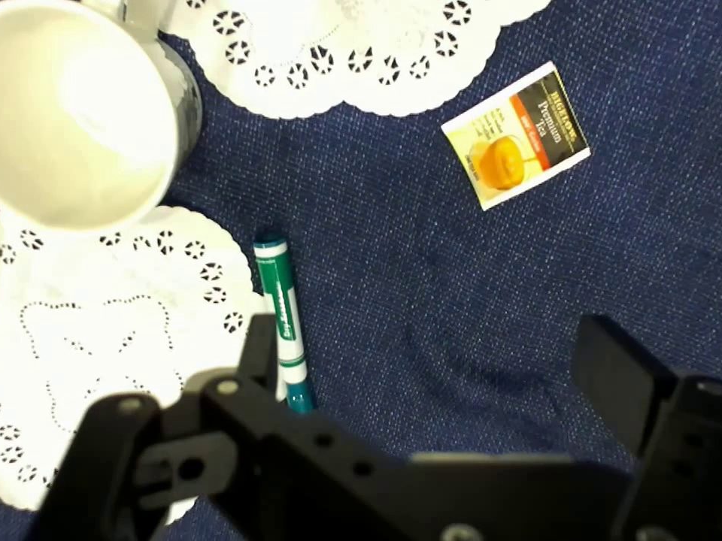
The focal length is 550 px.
### From the camera's point of view, how much farther is the doily seen at (120, 300) than the point at (441, 467) (cm)? A rough figure will do. Leave out the unit.
24

### Is it the point at (114, 88) or the point at (528, 333) that's farther from the camera?
point at (528, 333)

### Estimate depth: the table seen at (406, 255). Measure in cm. A rough figure will do. Leave out the unit.
33

### What's the length of the vector from the table seen at (406, 255) to the doily seen at (120, 300) (cm)? A rough figure will do. Leave out the unit.
18

### What's the camera's distance to the point at (381, 32) (cm)? A rough figure will do. Leave out the unit.
28

### In this picture, how far from the camera is the point at (144, 367) (cm)? A rough figure will do. Leave out the unit.
36

### distance camera the point at (475, 394)
Measure in cm. A rough figure will do. Leave out the unit.
37

